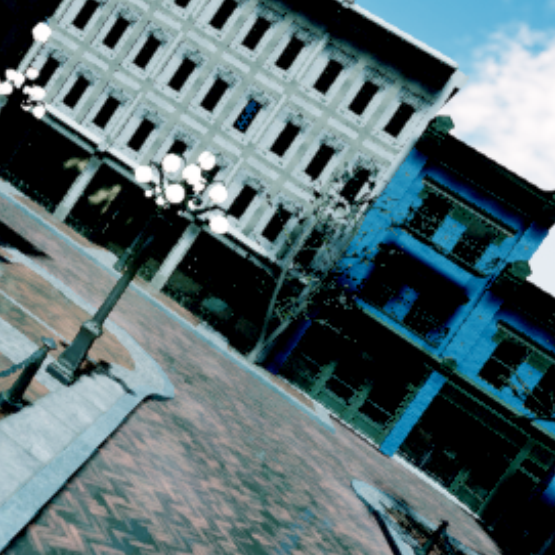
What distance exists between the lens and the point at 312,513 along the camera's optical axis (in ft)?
39.3

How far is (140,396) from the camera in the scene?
10.6 meters

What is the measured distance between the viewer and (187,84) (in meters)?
26.2

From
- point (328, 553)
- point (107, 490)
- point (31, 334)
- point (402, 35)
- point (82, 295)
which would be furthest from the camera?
point (402, 35)

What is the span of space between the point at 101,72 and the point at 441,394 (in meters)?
18.2

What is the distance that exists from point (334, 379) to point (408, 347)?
2.94 meters

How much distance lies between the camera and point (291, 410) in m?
21.3

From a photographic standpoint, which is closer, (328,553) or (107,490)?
(107,490)

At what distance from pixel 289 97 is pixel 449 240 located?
809 cm

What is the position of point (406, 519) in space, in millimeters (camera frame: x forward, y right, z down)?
(17322, 2899, 5763)

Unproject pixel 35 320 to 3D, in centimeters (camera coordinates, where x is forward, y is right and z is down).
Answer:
(1050, -406, 72)

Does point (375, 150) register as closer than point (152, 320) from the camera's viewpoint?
No

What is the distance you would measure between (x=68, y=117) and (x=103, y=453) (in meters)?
21.0

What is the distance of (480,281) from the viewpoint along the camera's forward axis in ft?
86.1

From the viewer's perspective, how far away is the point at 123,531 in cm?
651

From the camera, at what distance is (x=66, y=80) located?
26009mm

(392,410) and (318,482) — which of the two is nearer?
(318,482)

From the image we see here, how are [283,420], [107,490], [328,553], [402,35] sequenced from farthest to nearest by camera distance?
1. [402,35]
2. [283,420]
3. [328,553]
4. [107,490]

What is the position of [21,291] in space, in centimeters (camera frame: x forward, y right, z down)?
(1147, -473, 27)

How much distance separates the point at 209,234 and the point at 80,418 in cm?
1848

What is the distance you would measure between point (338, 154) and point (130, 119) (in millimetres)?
8541

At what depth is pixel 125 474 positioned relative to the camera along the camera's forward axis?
25.6ft

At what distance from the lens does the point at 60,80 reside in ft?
84.7
